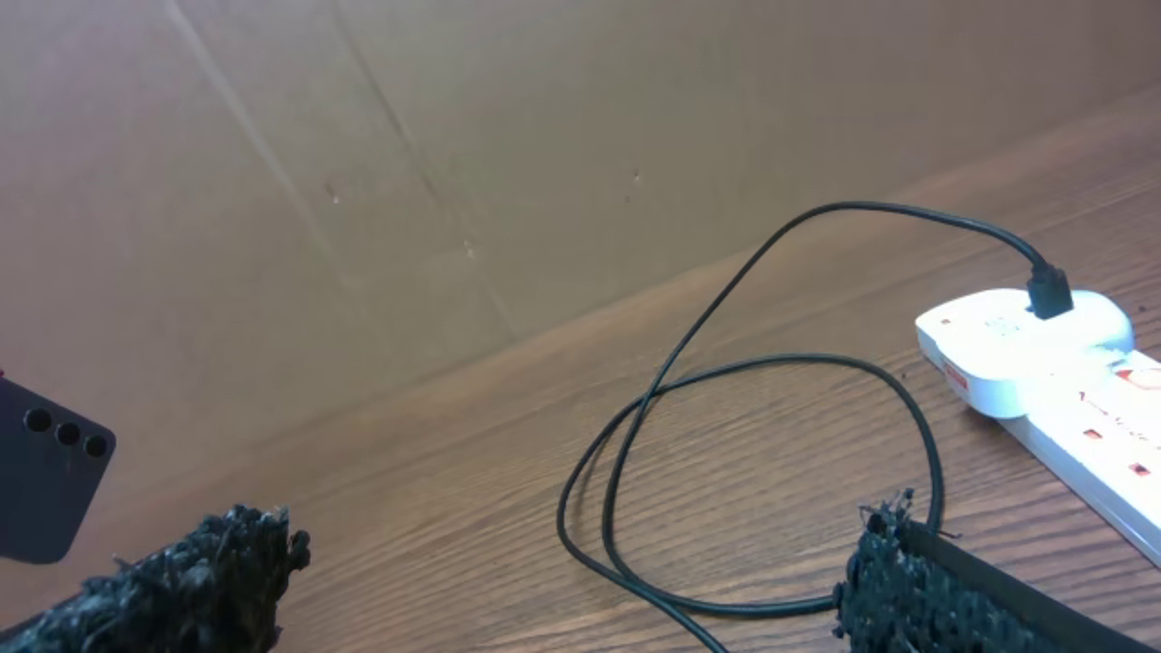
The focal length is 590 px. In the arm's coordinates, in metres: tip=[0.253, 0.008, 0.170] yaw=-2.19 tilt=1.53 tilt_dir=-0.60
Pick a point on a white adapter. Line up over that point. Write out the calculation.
White adapter: at (1054, 374)
Spot straight below the gripper: below the image
Error right in the image ≈ 0.166 m
Error up in the image ≈ 0.154 m
Image right, in the arm's axes = (cos(yaw), sin(yaw)) = (cos(-2.19), sin(-2.19)) = (-0.580, -0.814)
Image up, in the arm's axes = (-sin(yaw), cos(yaw)) = (0.814, -0.580)
Move = error right × image right + error up × image up = 0.166 × (-0.580, -0.814) + 0.154 × (0.814, -0.580) = (0.029, -0.224) m
New position = tip + move = (0.253, 0.008) + (0.029, -0.224) = (0.282, -0.216) m
Distance to move = √(0.029² + (-0.224)²) = 0.226 m
Lined up already (within 0.02 m)? 0.226 ≥ 0.02, so no
